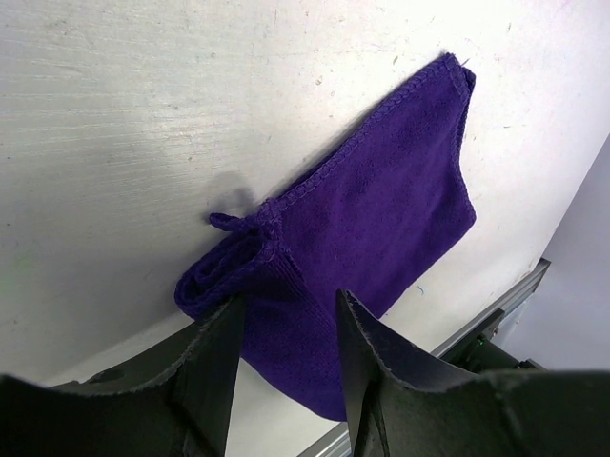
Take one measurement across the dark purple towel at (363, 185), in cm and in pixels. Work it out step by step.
Actual size ≈ 17.4 cm
Opposite edges: (248, 361), (450, 54)
Apparent size = √((450 − 248)² + (361 − 54)²) = 367 px
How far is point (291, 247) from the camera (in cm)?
16.2
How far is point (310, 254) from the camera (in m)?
0.175
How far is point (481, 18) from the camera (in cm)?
18.8
